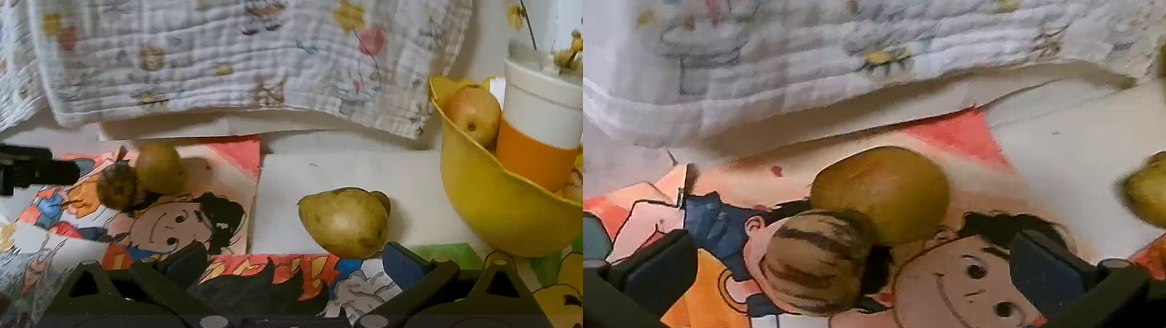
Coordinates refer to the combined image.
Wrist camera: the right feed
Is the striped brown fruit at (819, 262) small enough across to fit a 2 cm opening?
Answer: nope
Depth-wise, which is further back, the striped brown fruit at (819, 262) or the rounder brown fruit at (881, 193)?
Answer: the rounder brown fruit
